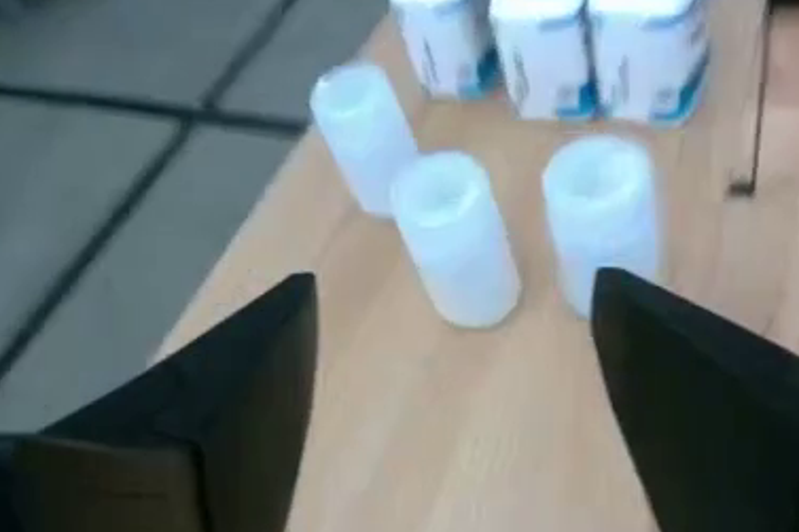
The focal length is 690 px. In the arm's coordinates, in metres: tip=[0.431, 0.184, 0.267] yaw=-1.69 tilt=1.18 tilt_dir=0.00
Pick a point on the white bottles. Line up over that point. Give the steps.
White bottles: at (651, 18)
Spot straight below the gripper: below the picture
Gap right in the picture ~ 0.069 m
Gap up in the picture ~ 0.152 m
Picture right, in the arm's axes = (cos(yaw), sin(yaw)) = (cos(-1.69), sin(-1.69)) = (-0.119, -0.993)
Picture up, in the arm's axes = (-sin(yaw), cos(yaw)) = (0.993, -0.119)
Move = gap right * picture right + gap up * picture up = 0.069 * (-0.119, -0.993) + 0.152 * (0.993, -0.119) = (0.143, -0.087) m
Goal = tip + move = (0.431, 0.184) + (0.143, -0.087) = (0.574, 0.097) m
Distance to move = sqrt(0.143**2 + (-0.087)**2) = 0.167 m
Lined up before moving (within 0.02 m)? 0.167 >= 0.02, so no
